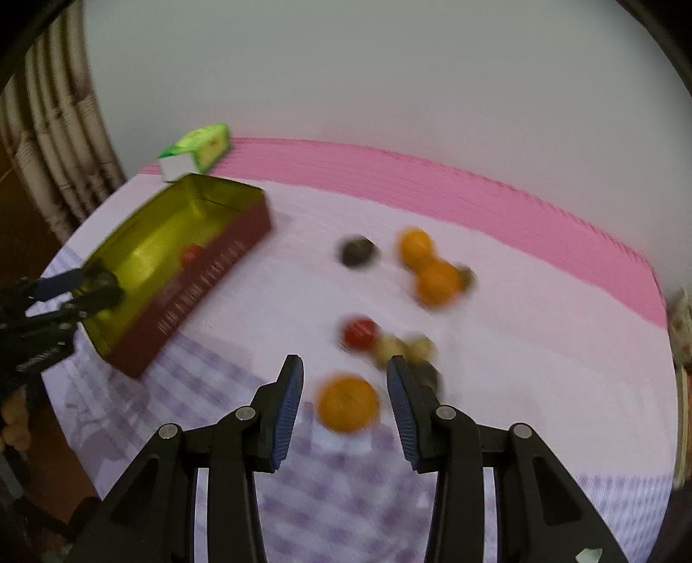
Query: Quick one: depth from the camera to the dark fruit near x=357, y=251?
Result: 24.8 centimetres
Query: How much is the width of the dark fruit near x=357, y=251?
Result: 3.2 centimetres
